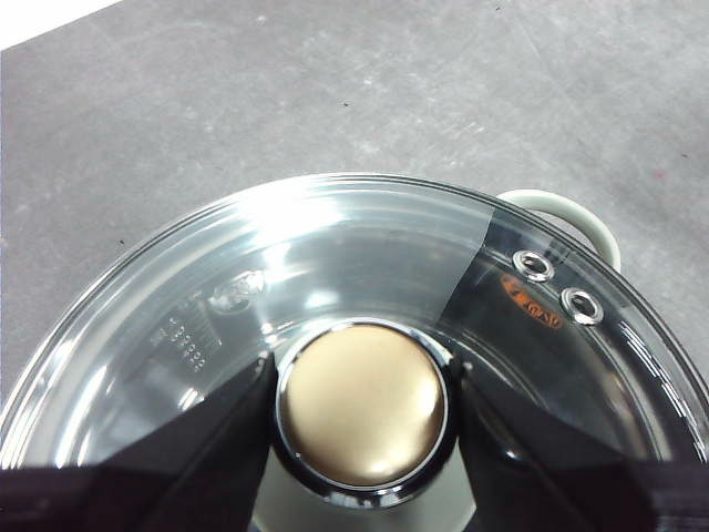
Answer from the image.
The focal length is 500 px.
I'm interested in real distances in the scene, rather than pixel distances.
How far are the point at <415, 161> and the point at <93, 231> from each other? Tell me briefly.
Approximately 26.1 cm.

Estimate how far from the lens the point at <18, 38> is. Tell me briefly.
49.3 cm from the camera.

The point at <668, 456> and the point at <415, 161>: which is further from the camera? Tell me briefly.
The point at <415, 161> is the farther one.

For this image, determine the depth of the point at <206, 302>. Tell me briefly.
22.1 cm or so.

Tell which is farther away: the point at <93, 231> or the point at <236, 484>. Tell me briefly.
Farther: the point at <93, 231>

